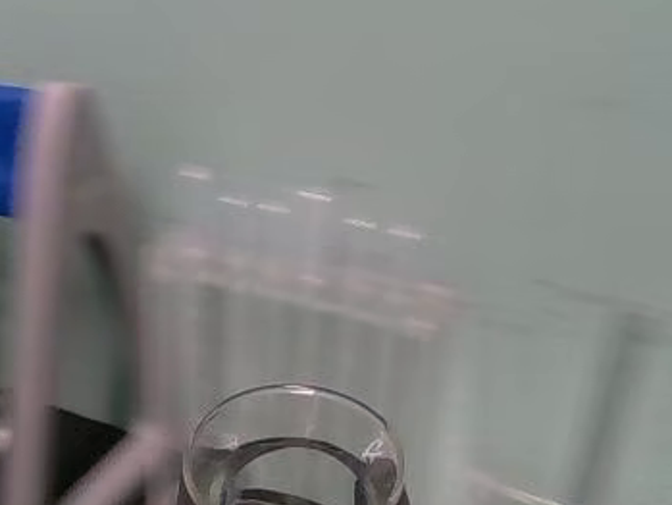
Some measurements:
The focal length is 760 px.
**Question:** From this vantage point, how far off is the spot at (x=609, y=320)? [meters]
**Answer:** 0.395 m.

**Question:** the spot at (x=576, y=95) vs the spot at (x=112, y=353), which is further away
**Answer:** The spot at (x=112, y=353).

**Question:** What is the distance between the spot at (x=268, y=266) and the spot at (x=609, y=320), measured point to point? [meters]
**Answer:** 0.174 m.

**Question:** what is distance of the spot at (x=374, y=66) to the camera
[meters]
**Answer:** 0.397 m.

